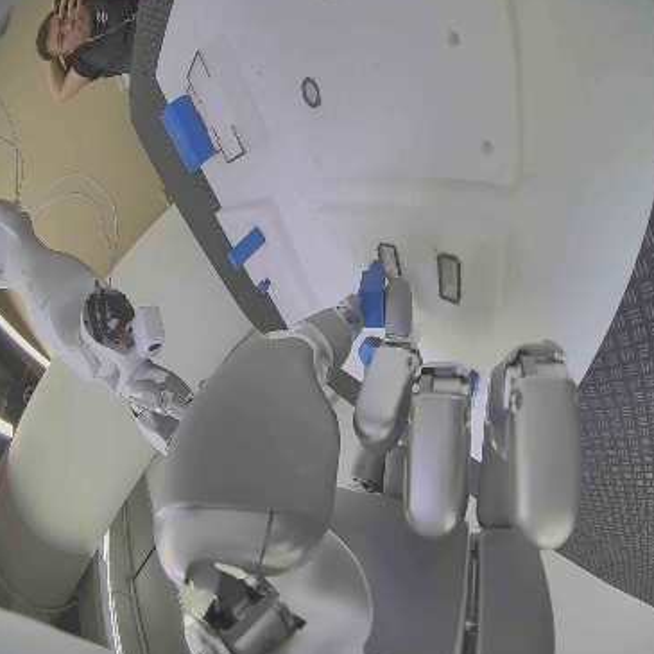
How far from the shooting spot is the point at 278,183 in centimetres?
17.6

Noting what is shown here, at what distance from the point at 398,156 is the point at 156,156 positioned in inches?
21.45

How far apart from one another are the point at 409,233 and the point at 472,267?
0.03 meters

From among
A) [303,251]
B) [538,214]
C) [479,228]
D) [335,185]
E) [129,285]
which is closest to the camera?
[538,214]

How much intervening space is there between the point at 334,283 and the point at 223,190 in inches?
6.78

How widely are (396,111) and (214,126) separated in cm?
15.0

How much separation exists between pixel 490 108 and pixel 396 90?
1.33 inches

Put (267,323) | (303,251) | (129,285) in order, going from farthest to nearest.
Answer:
(129,285)
(267,323)
(303,251)

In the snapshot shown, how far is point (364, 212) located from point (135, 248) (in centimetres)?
146.0

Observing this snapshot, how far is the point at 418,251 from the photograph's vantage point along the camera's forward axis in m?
0.12

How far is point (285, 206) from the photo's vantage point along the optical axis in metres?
0.19

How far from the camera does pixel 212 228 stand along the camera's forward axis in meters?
0.41

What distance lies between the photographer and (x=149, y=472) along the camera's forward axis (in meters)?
1.26

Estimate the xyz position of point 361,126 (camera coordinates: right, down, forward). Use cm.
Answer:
(1.4, -7.1, 9.3)

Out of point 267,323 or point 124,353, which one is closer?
point 124,353

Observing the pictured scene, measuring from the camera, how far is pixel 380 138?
91 millimetres

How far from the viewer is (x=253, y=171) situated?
189 mm

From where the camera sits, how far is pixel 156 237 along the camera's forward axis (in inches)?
44.87

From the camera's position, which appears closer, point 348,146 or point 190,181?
point 348,146

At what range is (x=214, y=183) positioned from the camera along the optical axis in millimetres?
265

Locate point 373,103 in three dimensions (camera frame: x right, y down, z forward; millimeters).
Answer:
(17, -72, 82)

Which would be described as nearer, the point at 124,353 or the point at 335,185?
the point at 335,185

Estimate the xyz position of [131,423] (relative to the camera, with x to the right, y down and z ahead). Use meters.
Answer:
(-1.151, 0.421, 1.114)
